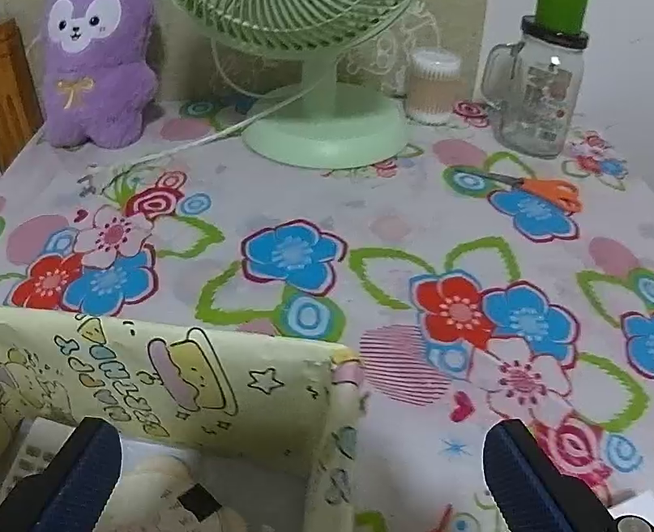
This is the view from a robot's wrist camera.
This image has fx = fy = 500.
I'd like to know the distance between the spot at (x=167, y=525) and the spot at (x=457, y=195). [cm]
35.1 cm
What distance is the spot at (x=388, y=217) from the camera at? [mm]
400 mm
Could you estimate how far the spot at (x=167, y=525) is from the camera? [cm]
19.3 cm
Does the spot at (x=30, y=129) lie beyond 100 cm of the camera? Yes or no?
No
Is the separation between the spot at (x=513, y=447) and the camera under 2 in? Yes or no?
No
